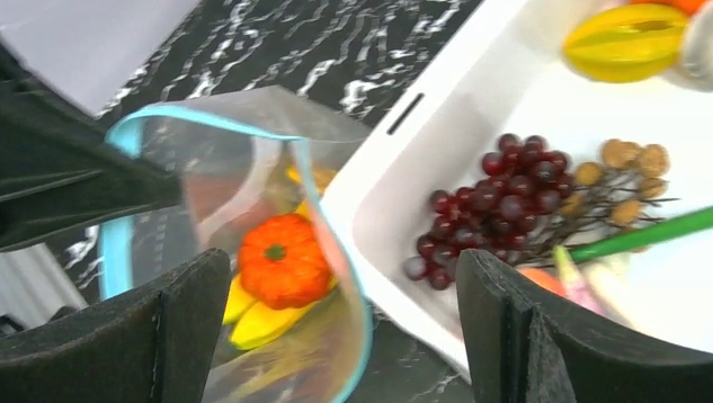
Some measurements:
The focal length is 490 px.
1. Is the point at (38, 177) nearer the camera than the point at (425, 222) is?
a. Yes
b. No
a. Yes
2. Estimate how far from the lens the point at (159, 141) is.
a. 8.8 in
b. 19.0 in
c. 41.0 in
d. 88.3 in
a. 8.8 in
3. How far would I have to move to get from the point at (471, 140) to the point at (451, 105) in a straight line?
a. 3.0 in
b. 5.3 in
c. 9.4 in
a. 3.0 in
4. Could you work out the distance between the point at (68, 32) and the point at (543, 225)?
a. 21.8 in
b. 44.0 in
a. 21.8 in
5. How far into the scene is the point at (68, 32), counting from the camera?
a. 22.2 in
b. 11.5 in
a. 22.2 in
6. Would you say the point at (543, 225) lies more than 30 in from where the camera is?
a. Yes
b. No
b. No
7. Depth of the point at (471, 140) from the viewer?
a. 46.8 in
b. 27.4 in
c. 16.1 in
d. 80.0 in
c. 16.1 in
